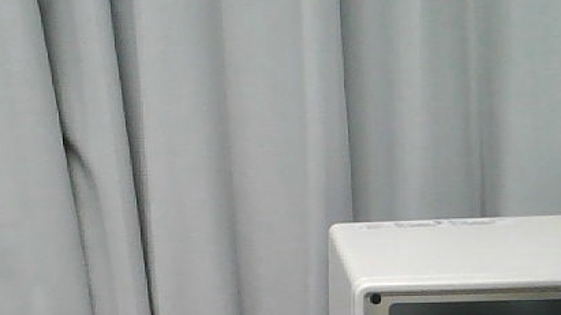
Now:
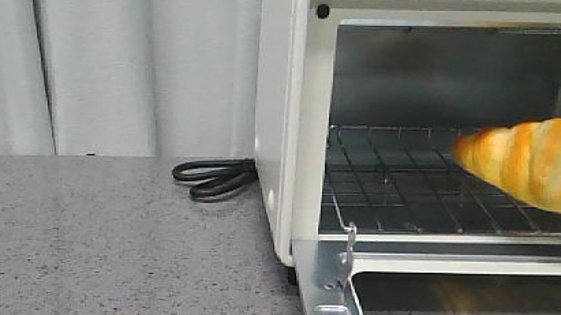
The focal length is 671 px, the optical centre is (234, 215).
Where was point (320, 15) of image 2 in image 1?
[373, 302]
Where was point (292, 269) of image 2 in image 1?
out of view
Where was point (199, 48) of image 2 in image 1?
[278, 281]
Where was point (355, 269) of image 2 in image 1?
out of view
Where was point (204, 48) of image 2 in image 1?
[281, 281]
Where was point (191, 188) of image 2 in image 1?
out of view
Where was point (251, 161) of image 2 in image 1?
out of view
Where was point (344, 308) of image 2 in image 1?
out of view
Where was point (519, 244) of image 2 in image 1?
out of view
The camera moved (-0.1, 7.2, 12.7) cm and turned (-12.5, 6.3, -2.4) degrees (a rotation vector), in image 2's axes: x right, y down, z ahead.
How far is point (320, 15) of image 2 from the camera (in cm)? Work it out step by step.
Same point in image 1: (373, 302)
Lens distortion: small
Without the rotation = (373, 302) rotated by (12.5, -6.3, 2.4) degrees = (296, 159)
Disparity in y = 159 - 15 = 144 px
Pixels from centre = 159 - 215 = -56 px
Depth = (focal length * move down - pixels from centre * move ahead) / disparity = (671 * 7.2 - (-56) * 12.7) / 144 = (4831.2 - (-711.2)) / 144 = 5542.4 / 144 = 38.5 cm
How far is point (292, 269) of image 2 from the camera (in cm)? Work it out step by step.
Same point in image 1: out of view, so can't triangulate
Depth: about 45.8 cm
